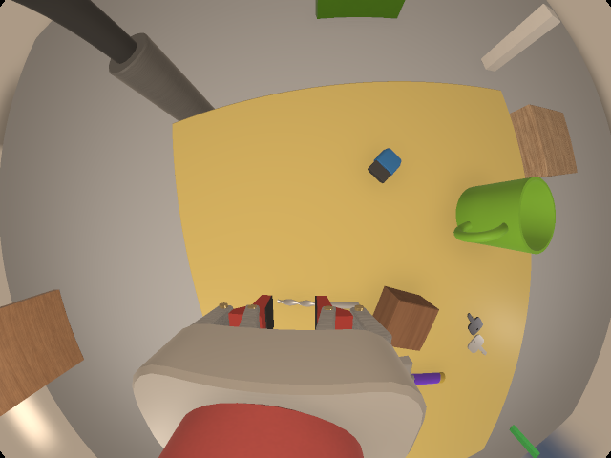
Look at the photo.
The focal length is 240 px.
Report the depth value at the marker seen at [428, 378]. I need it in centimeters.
about 25.4 centimeters
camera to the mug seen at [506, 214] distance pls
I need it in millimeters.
about 164 millimeters
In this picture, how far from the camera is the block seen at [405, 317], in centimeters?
about 21.1 centimeters
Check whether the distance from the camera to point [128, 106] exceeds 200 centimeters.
no
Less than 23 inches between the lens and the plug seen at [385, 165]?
yes
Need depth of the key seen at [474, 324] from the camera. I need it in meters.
about 0.260 meters
